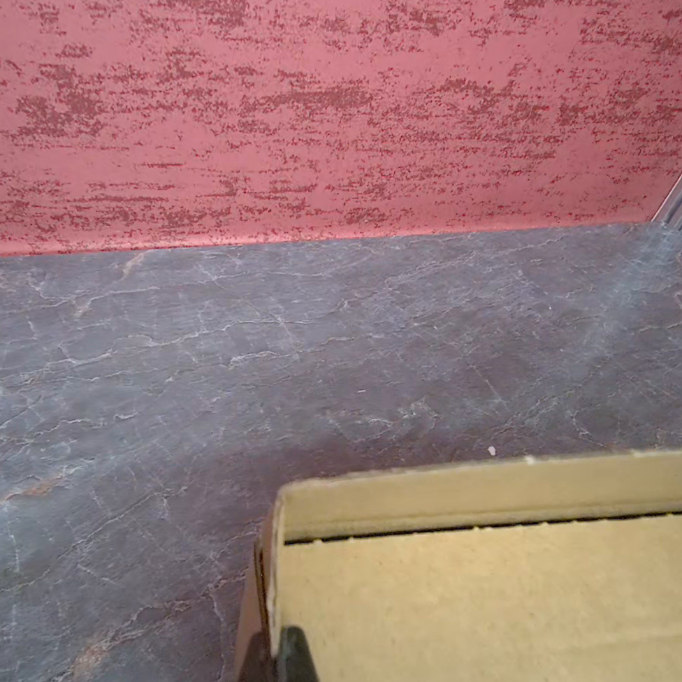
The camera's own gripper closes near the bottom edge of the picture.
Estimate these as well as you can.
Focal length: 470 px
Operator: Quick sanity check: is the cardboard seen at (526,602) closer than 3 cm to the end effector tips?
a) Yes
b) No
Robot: b) No
